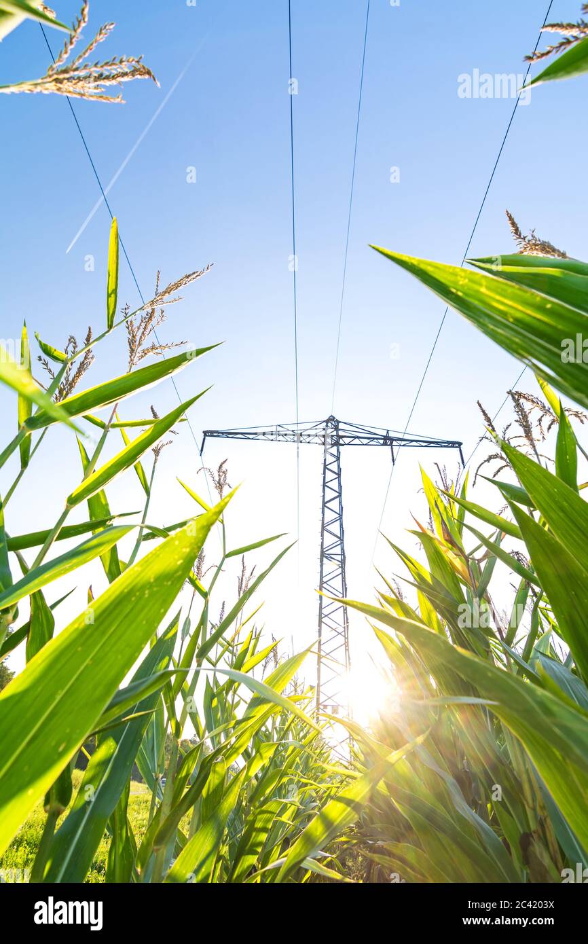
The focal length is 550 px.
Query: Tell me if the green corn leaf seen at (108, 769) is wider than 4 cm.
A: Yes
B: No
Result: A
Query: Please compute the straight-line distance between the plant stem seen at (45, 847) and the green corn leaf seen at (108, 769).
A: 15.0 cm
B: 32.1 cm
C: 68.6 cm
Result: A
